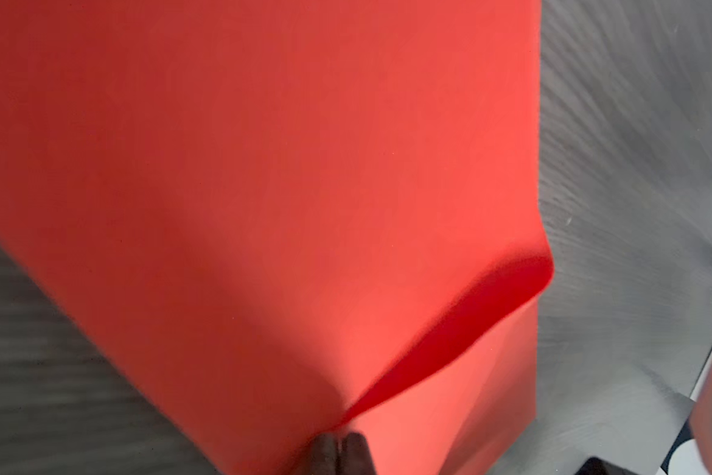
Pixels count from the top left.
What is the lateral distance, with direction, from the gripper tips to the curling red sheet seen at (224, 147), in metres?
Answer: Left: 0.014 m.
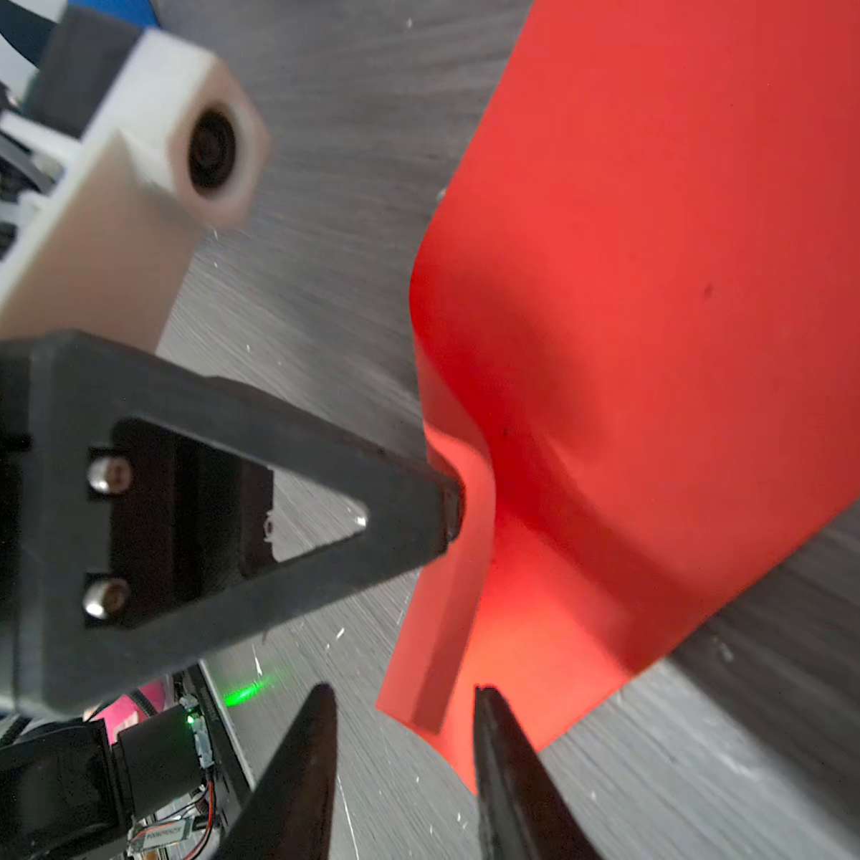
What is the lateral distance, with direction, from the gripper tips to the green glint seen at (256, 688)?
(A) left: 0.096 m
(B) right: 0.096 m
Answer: A
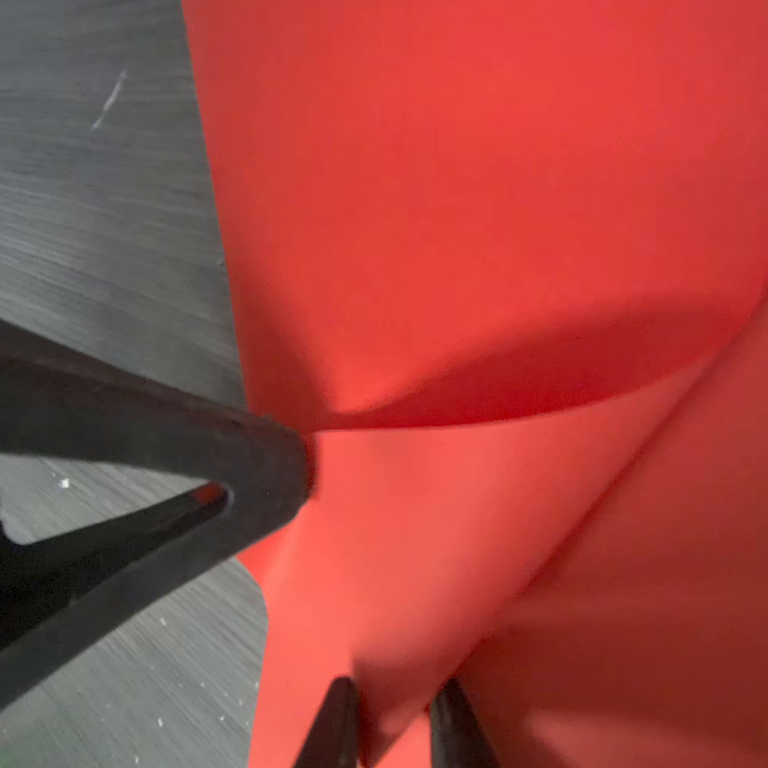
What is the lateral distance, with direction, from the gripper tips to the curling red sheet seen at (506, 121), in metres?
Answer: Right: 0.015 m.
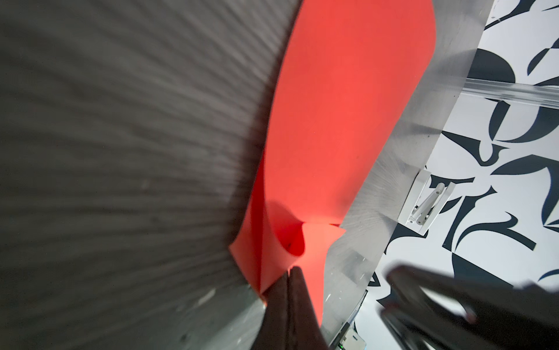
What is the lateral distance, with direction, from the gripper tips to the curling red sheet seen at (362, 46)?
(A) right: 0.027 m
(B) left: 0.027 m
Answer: A
